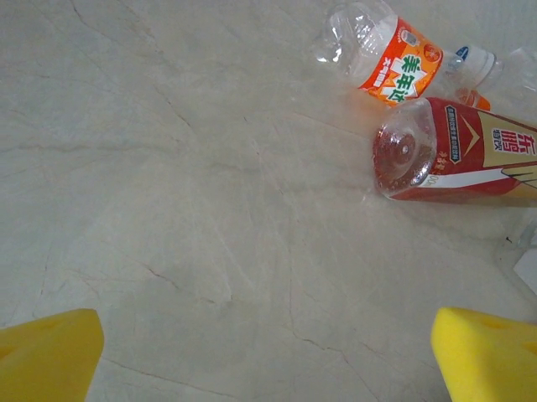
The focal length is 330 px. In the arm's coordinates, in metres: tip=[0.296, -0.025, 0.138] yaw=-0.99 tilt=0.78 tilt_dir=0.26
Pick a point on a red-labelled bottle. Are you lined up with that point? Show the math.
Red-labelled bottle: pixel (457, 163)
Going straight down, the gripper lands at: (207, 310)
Offset right in the image ≈ 0.138 m
Offset up in the image ≈ 0.085 m
Image right, in the arm's axes = (cos(yaw), sin(yaw)) = (cos(-0.99), sin(-0.99)) = (0.549, -0.836)
Image up, in the arm's axes = (-sin(yaw), cos(yaw)) = (0.836, 0.549)
Move = offset right * image right + offset up * image up = 0.138 * (0.549, -0.836) + 0.085 * (0.836, 0.549) = (0.147, -0.069) m
New position = tip + move = (0.296, -0.025) + (0.147, -0.069) = (0.443, -0.094) m
Length of the move = sqrt(0.147^2 + (-0.069)^2) = 0.162 m
Lined up (within 0.02 m)? 0.162 >= 0.02, so no
